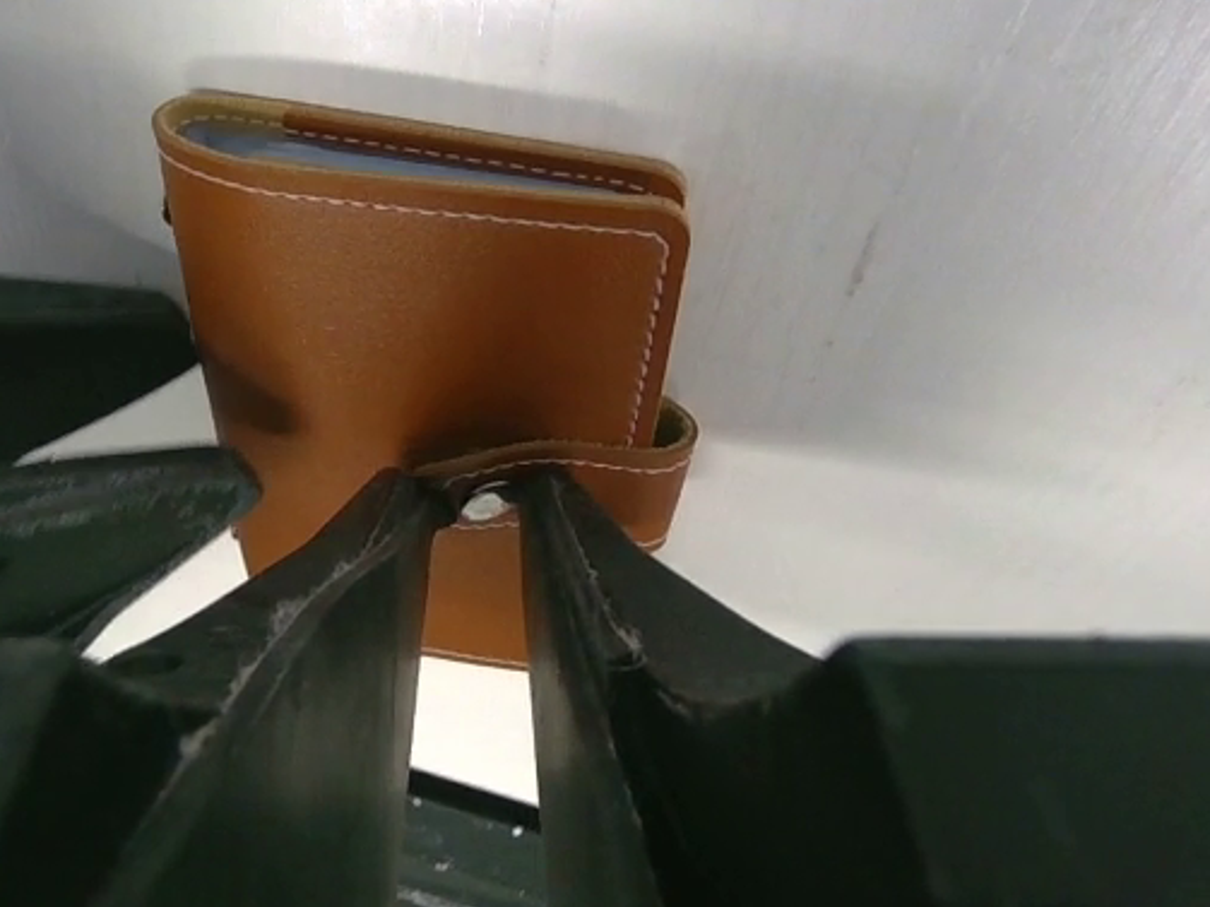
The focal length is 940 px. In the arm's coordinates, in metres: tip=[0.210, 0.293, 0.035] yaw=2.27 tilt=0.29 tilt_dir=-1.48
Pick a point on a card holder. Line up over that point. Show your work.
Card holder: pixel (436, 301)
Going straight down, the gripper lands at: (489, 458)
Error right in the image ≈ -0.009 m
Error up in the image ≈ 0.026 m
Image right, in the arm's axes = (cos(yaw), sin(yaw)) = (cos(2.27), sin(2.27)) = (-0.644, 0.765)
Image up, in the arm's axes = (-sin(yaw), cos(yaw)) = (-0.765, -0.644)
Move = error right * image right + error up * image up = -0.009 * (-0.644, 0.765) + 0.026 * (-0.765, -0.644) = (-0.014, -0.024) m
New position = tip + move = (0.210, 0.293) + (-0.014, -0.024) = (0.196, 0.269) m
Distance to move = sqrt((-0.014)^2 + (-0.024)^2) = 0.028 m
Lined up already (within 0.02 m)? 0.028 >= 0.02, so no
